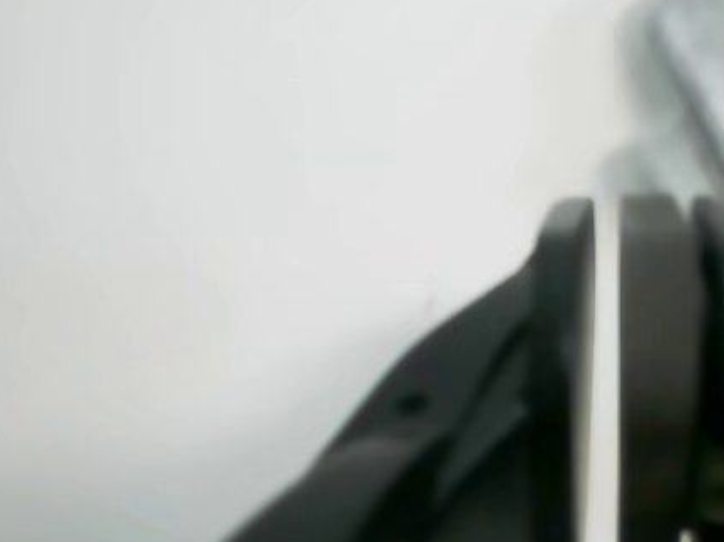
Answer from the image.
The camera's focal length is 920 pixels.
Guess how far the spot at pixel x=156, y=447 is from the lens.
About 23.7 cm.
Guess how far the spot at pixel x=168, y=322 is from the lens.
About 23.3 cm.
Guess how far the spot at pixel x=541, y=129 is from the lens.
About 17.6 cm.
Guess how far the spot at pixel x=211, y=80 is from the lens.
About 22.4 cm.
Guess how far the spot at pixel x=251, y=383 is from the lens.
About 22.0 cm.
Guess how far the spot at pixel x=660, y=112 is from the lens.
About 16.2 cm.
